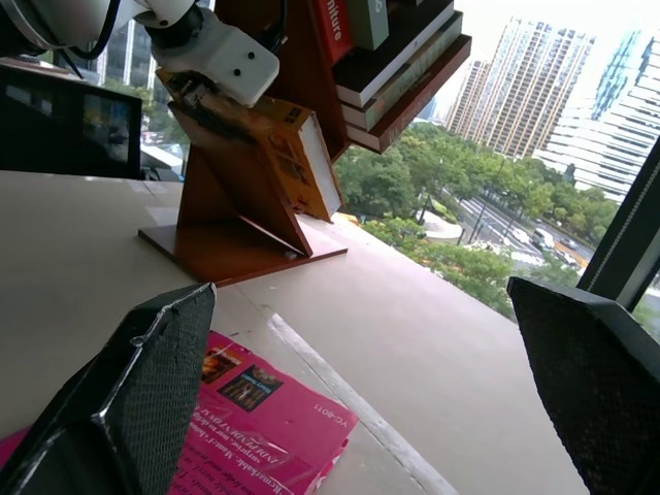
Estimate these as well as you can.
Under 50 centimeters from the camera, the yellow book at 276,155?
Yes.
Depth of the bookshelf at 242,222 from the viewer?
63.8 centimeters.
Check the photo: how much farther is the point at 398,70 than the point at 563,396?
31.0 centimeters.
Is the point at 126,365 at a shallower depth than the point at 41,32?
Yes.
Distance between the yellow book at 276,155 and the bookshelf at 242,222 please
24.6 centimeters.
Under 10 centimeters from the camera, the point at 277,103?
No.
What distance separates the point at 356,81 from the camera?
38.2 centimeters.
